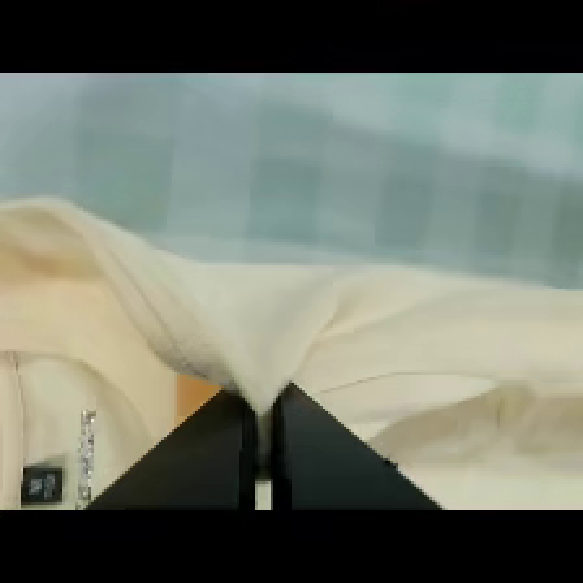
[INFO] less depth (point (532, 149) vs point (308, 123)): point (308, 123)
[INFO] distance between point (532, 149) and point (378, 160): 0.121 m
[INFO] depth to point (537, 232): 0.395 m
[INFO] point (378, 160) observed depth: 0.316 m
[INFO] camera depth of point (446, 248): 0.354 m
